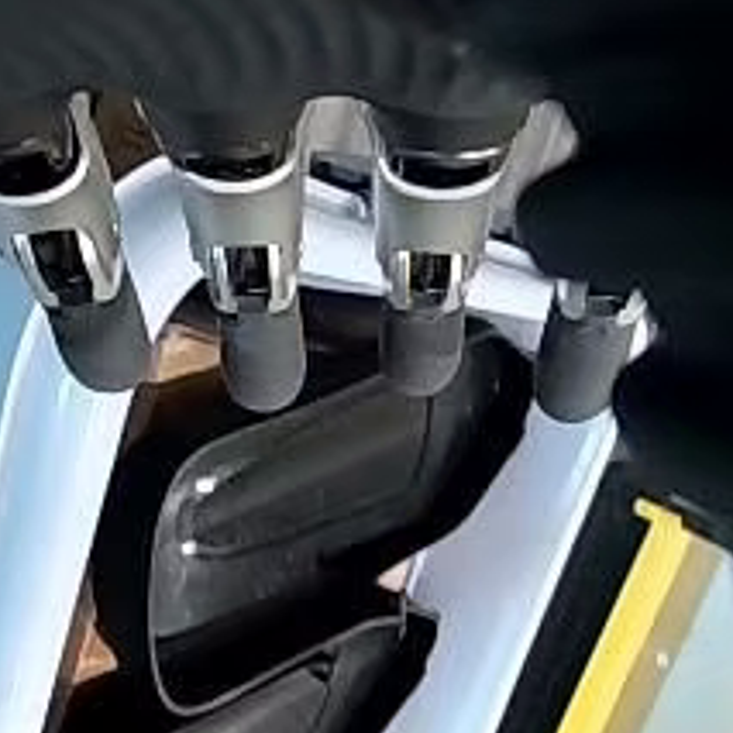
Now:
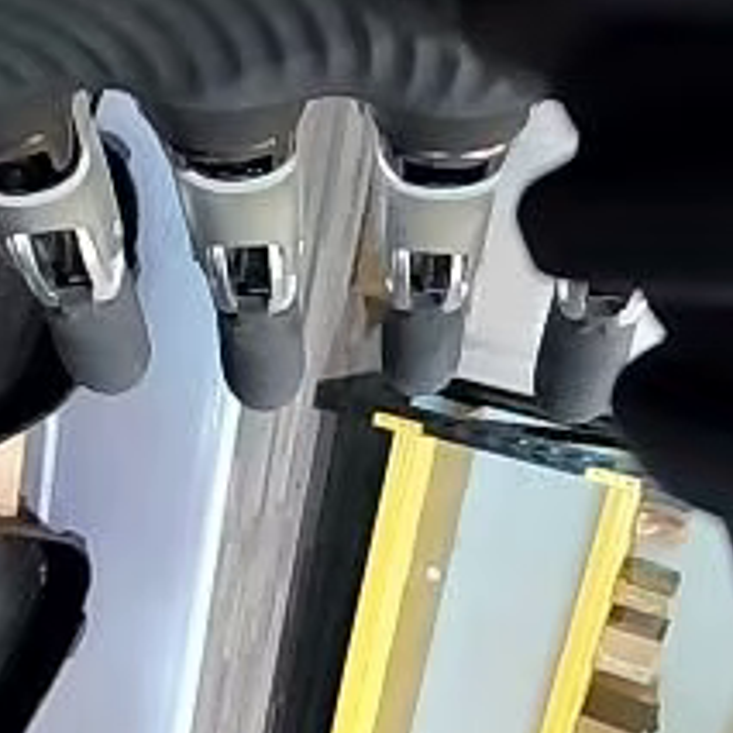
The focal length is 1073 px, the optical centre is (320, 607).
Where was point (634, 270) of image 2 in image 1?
on the gripper
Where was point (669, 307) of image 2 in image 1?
on the gripper
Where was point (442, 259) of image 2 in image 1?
on the gripper
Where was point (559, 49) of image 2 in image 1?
on the gripper
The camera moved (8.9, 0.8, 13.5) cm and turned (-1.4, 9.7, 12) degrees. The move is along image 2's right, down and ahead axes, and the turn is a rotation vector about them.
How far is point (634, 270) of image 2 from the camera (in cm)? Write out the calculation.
Match in image 1: it moves with the camera, so can't triangulate
Estimated depth ≈ 6.3 cm
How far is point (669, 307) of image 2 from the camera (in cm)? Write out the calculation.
Match in image 1: it moves with the camera, so can't triangulate
Estimated depth ≈ 6.4 cm
